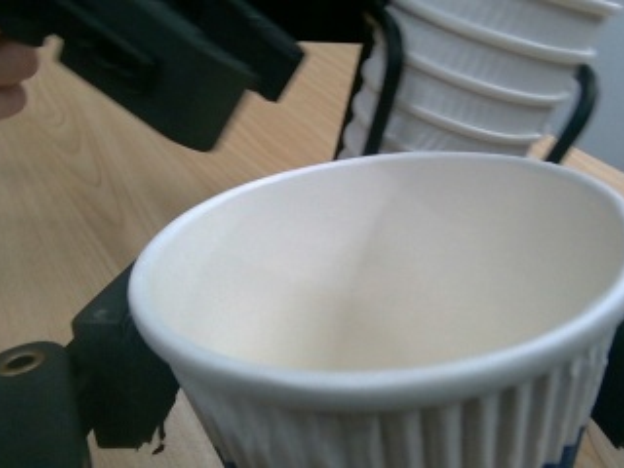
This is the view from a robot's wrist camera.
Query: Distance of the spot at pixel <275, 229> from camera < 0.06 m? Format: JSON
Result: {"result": false}
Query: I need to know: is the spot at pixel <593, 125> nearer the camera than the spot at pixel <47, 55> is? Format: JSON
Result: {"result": false}
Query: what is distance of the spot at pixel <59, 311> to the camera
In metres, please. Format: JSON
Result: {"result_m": 0.175}
